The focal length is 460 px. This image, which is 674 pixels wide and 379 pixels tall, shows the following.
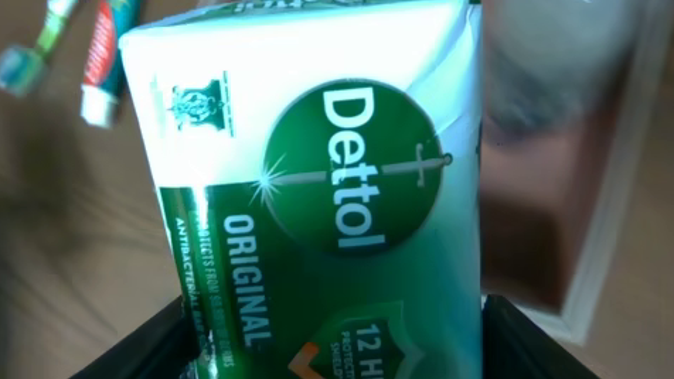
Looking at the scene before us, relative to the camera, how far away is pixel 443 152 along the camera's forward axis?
0.07m

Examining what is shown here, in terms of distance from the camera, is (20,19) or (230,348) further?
(20,19)

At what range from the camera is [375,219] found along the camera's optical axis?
71 millimetres

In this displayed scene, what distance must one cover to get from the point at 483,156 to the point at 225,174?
224 millimetres

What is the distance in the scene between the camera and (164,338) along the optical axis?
0.08 m

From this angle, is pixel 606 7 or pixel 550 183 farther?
pixel 550 183

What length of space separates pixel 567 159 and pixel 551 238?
0.149 feet

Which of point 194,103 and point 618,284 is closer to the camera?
point 194,103

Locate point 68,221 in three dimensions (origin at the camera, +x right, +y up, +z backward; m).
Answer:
(-0.203, -0.024, -0.349)

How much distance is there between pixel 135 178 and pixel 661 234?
333mm

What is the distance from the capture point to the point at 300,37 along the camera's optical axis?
0.06 metres

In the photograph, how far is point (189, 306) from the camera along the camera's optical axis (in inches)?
3.04

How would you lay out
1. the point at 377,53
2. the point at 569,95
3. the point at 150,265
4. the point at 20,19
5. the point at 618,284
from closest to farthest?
the point at 377,53, the point at 569,95, the point at 618,284, the point at 150,265, the point at 20,19

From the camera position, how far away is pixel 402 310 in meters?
0.07

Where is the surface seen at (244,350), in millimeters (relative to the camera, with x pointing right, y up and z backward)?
(-15, -26, -77)

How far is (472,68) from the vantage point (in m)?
0.07

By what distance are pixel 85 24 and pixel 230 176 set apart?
350 mm

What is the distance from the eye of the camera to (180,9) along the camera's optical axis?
32.3 cm

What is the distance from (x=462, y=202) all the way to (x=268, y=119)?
0.107 feet

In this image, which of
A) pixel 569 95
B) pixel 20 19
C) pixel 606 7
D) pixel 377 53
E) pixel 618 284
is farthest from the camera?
pixel 20 19

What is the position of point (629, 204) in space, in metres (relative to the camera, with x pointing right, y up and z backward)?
(0.160, -0.008, -0.249)

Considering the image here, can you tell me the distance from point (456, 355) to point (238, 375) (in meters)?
0.04

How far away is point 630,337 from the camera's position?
9.81 inches
